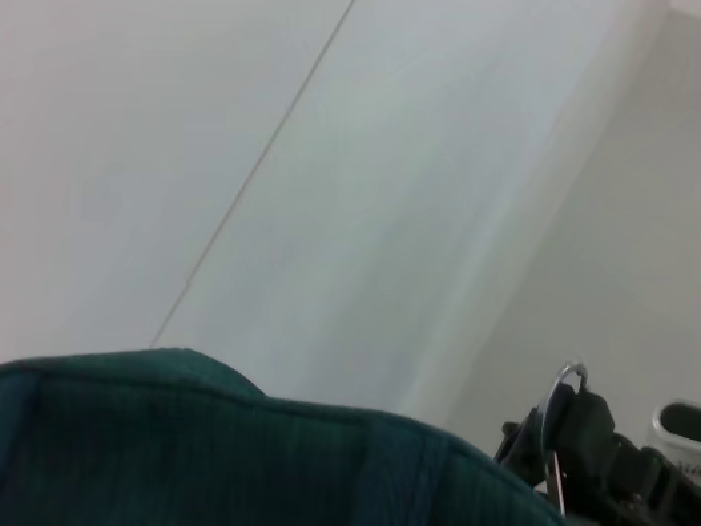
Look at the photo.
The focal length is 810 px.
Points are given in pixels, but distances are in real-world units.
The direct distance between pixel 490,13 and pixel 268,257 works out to 36.9cm.
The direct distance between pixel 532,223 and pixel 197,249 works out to 87.8cm.
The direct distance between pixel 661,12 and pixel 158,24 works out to 121.8cm.
